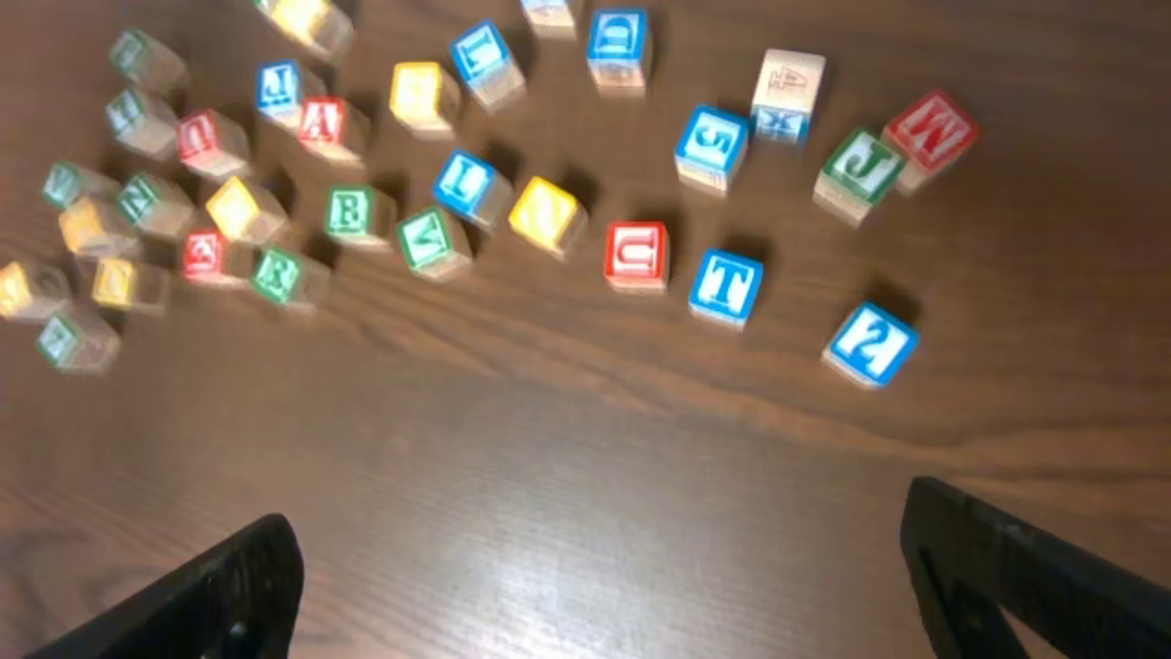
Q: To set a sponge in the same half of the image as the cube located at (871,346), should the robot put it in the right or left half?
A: right
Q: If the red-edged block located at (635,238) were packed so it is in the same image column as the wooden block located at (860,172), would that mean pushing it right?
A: yes
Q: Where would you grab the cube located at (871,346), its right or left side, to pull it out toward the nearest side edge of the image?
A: right
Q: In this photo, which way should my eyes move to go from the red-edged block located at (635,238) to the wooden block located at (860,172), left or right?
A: right
